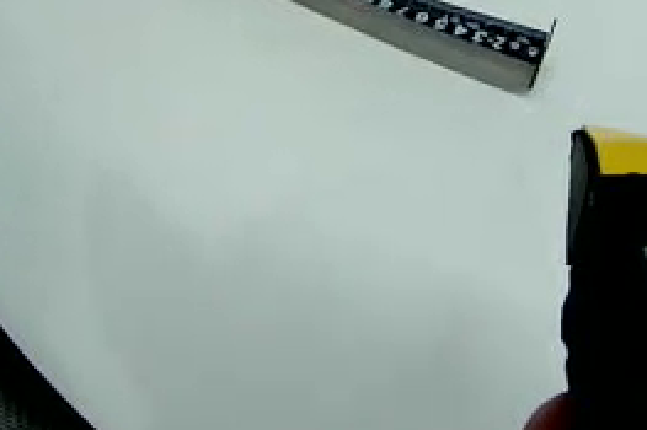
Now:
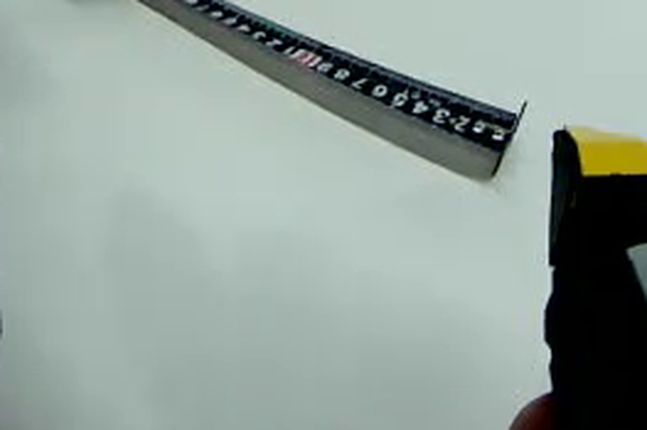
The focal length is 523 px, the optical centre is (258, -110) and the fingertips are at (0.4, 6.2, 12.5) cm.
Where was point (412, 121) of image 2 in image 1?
[451, 41]
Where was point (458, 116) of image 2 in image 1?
[495, 36]
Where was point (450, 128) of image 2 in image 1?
[488, 46]
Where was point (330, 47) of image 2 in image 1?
out of view
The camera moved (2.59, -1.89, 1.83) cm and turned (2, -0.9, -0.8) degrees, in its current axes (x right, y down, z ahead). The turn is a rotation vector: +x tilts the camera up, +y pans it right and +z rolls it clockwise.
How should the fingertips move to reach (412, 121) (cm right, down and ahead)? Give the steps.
Same point in image 1: (451, 41)
Lens distortion: too large to triangulate
Depth ≈ 19.2 cm
Right of the camera ≈ 6.3 cm
Down from the camera ≈ 9.5 cm
From the fingertips = (right, down, depth) - fingertips = (6.3, 9.5, 19.2) - (0.4, 6.2, 12.5) = (5.9, 3.3, 6.7) cm
Would the fingertips close on that exact spot? no
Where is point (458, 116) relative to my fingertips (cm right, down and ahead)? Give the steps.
Same point in image 1: (495, 36)
Lens distortion: too large to triangulate
Depth ≈ 18.9 cm
Right of the camera ≈ 8.2 cm
Down from the camera ≈ 9.3 cm
From the fingertips = (right, down, depth) - fingertips = (8.2, 9.3, 18.9) - (0.4, 6.2, 12.5) = (7.8, 3.1, 6.4) cm
Would the fingertips close on that exact spot? no
